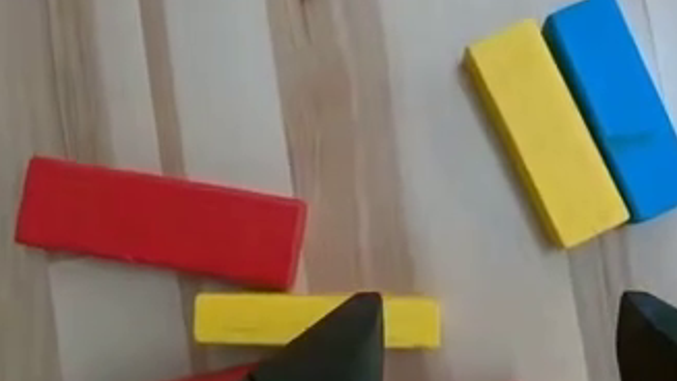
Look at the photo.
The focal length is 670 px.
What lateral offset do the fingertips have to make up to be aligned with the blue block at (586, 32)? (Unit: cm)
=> 4.0 cm to the right.
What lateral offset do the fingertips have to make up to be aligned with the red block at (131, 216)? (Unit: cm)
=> 10.8 cm to the left.
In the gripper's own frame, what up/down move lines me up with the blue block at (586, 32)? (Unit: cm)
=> 3.2 cm up.
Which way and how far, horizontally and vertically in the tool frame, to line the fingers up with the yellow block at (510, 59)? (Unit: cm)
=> 1.4 cm to the right, 2.4 cm up.
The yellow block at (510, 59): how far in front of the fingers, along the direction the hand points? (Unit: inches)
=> 5.0 in.
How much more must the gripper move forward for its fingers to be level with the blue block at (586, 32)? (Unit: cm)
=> 13.3 cm.
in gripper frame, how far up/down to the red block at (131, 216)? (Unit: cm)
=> 2.2 cm down.
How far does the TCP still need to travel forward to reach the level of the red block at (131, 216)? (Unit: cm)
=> 10.4 cm.
